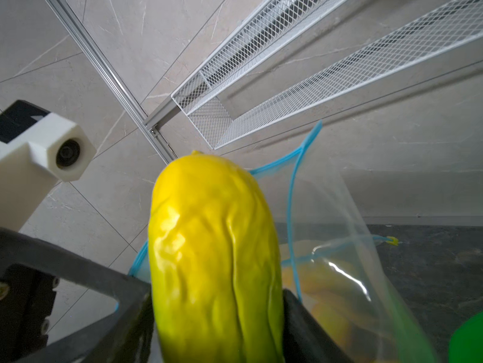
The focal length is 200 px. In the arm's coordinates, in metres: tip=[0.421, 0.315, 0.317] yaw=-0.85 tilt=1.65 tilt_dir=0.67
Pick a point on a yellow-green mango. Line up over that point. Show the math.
Yellow-green mango: pixel (212, 235)
Spot straight below the gripper: (219, 297)
Error right in the picture ~ 0.018 m (as if seen from straight overhead; perspective puts the point's pixel left of the landing spot)
Error up in the picture ~ -0.010 m (as if seen from straight overhead; perspective puts the point's pixel above the landing spot)
Picture right, in the arm's axes = (cos(yaw), sin(yaw)) = (cos(-0.85), sin(-0.85)) = (0.660, -0.751)
Picture up, in the arm's axes = (-sin(yaw), cos(yaw)) = (0.751, 0.660)
Move = error right * picture right + error up * picture up = 0.018 * (0.660, -0.751) + (-0.010) * (0.751, 0.660) = (0.004, -0.020) m
Target = tip + move = (0.421, 0.315) + (0.004, -0.020) = (0.425, 0.295) m
Length of the move = sqrt(0.004**2 + (-0.020)**2) = 0.02040 m
Lined up to begin with (within 0.02 m)? 0.02040 >= 0.02, so no
